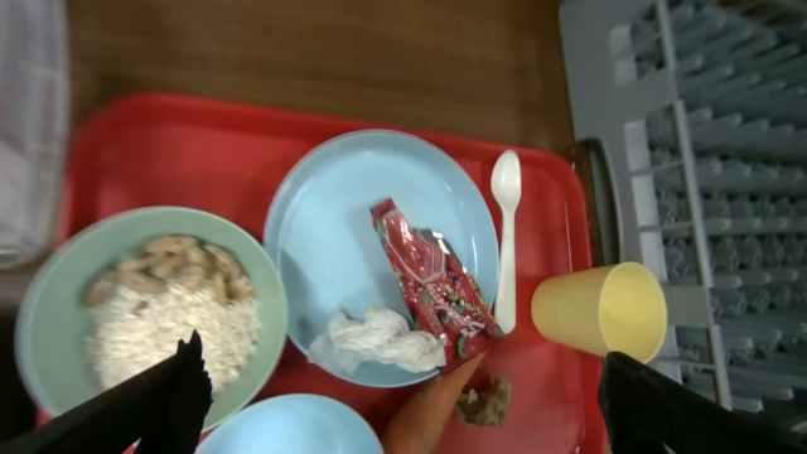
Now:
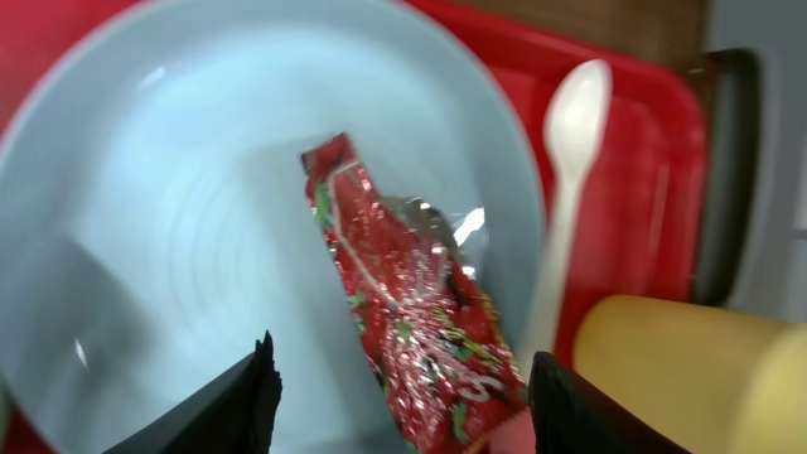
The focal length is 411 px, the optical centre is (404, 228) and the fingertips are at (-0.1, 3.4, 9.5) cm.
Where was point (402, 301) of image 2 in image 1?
[424, 279]
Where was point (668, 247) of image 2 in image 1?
[576, 250]
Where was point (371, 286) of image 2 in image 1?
[408, 272]
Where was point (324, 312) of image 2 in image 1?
[386, 286]
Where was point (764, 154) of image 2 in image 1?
[615, 191]
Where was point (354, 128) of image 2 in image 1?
[395, 195]
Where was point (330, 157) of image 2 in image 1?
[384, 208]
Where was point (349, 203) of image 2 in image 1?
[394, 230]
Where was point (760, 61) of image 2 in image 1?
[600, 143]
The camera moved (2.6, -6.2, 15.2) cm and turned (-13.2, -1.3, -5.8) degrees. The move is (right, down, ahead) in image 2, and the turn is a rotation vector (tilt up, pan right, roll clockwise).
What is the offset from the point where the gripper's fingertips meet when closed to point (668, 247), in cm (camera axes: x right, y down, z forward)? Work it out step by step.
Match in image 1: (576, 250)
Lens distortion: small
With the camera's turn undone = (576, 250) rotated by (13.2, 1.3, 5.8) degrees = (590, 173)
Disparity in x = 590 - 668 = -78 px
Pixels from centre = 590 - 404 = 186 px
Depth = (focal length * move right - pixels from centre * move ahead) / disparity = (411 * 2.6 - 186 * 15.2) / (-78) = (1068.6 - 2827.2) / (-78) = -1758.6 / (-78) = 22.5 cm
Right of the camera ~ 14.6 cm
Down from the camera ~ 1.1 cm
From the fingertips = (right, down, depth) - fingertips = (14.6, 1.1, 22.5) - (-0.1, 3.4, 9.5) = (14.7, -2.3, 13.0) cm
Would the fingertips close on that exact spot? no
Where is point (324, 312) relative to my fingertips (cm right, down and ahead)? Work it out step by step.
Match in image 1: (386, 286)
Lens distortion: small
With the camera's turn undone = (386, 286) rotated by (13.2, 1.3, 5.8) degrees = (394, 189)
Disparity in y = 189 - 312 = -123 px
Pixels from centre = 189 - 228 = -39 px
Depth = (focal length * move down - pixels from centre * move ahead) / disparity = (411 * (-6.2) - (-39) * 15.2) / (-123) = (-2548.2 - (-592.8)) / (-123) = -1955.4 / (-123) = 15.9 cm
Right of the camera = (x - centre x) * depth / focal length = (324 - 404) * 15.9 / 411 = -3.1 cm
Down from the camera = (y - centre y) * depth / focal length = (312 - 228) * 15.9 / 411 = 3.2 cm
From the fingertips = (right, down, depth) - fingertips = (-3.1, 3.2, 15.9) - (-0.1, 3.4, 9.5) = (-3.0, -0.2, 6.4) cm
Would the fingertips close on that exact spot? no
